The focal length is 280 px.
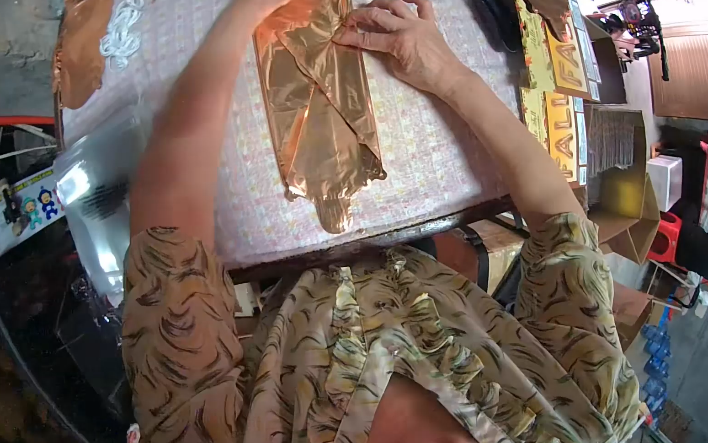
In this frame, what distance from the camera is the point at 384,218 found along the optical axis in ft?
1.148

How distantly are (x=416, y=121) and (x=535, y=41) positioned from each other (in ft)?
0.772

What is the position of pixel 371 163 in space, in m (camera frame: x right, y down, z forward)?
(0.021, -0.070, 0.335)

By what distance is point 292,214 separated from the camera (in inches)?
13.42

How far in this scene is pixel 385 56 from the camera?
1.019ft

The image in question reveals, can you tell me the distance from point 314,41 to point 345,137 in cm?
13.3

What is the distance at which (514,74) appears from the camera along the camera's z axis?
323mm

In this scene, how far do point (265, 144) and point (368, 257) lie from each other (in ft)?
0.621

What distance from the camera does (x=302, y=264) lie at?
1.145 ft

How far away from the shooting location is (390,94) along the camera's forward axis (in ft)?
1.060

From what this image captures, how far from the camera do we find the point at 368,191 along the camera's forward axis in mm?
349

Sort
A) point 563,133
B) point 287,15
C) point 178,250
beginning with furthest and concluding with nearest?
1. point 563,133
2. point 287,15
3. point 178,250

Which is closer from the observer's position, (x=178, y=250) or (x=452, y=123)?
(x=178, y=250)

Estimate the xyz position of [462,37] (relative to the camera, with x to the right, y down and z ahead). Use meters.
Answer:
(0.151, -0.253, 0.309)

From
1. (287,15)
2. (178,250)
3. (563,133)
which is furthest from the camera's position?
(563,133)

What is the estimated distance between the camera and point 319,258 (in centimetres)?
35.0

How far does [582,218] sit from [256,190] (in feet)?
1.292

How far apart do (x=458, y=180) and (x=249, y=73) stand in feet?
1.000

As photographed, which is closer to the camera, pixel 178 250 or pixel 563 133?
pixel 178 250

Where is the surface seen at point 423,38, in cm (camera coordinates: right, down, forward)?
(7.7, -20.1, 25.8)

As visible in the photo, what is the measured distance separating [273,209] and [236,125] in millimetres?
114

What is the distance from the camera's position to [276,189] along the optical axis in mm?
334
